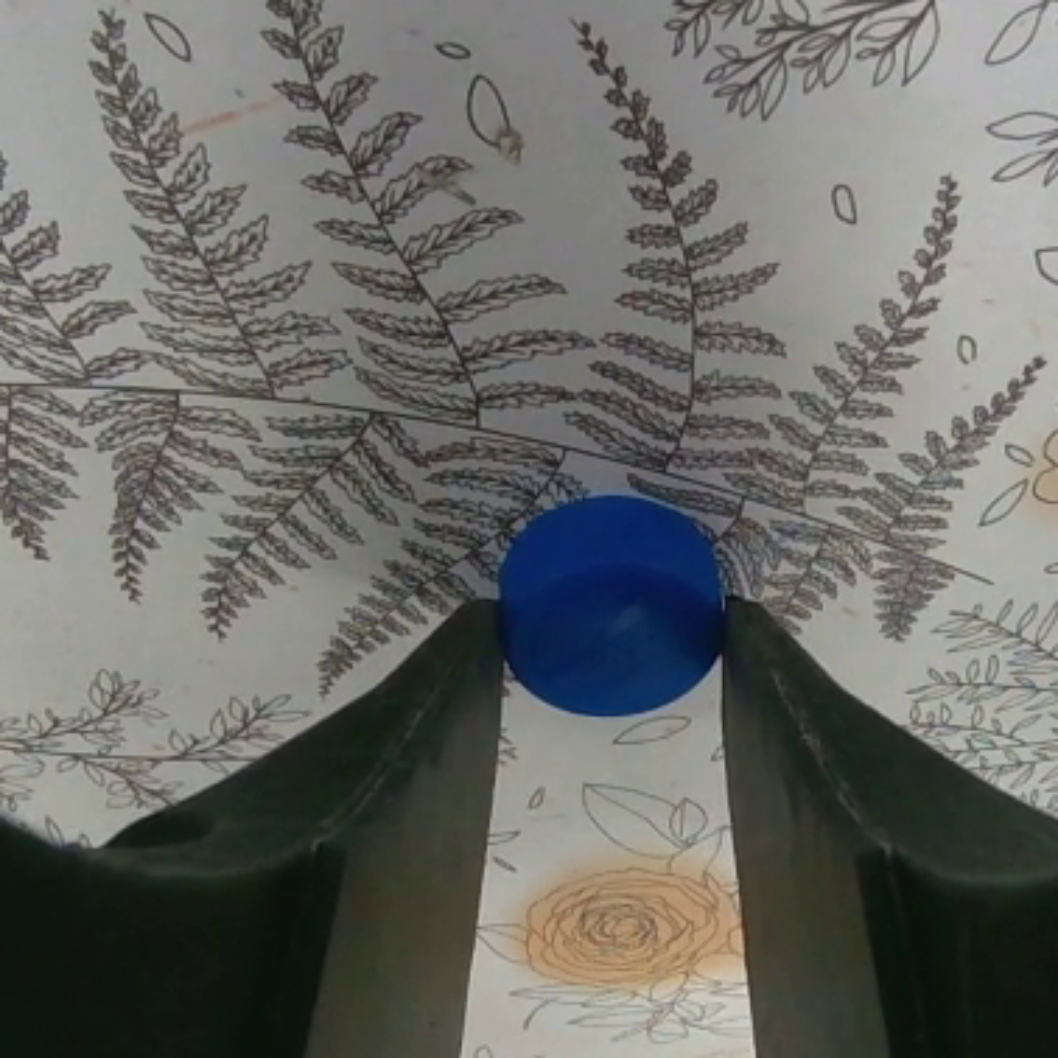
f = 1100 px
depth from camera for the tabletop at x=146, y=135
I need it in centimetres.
11.3
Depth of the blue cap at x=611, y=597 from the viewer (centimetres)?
13.9
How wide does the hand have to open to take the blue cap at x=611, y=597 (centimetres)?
2.9
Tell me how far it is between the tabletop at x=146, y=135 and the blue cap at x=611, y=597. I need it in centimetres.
7.4
